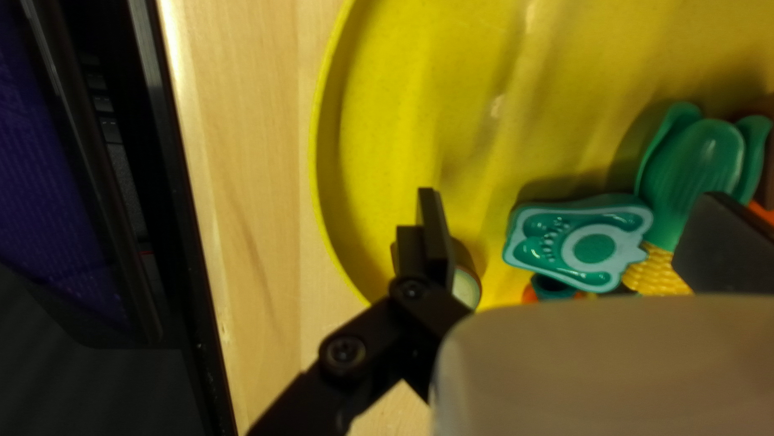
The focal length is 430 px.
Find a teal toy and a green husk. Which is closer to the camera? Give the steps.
Teal toy: pixel (593, 247), depth ≈ 18.3 cm
Green husk: pixel (698, 165), depth ≈ 15.9 cm
Compare the depths: 15.9 < 18.3
Closer to the camera: green husk
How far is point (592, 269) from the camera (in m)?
0.188
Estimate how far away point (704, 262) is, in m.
0.135
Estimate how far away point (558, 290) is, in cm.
20.2
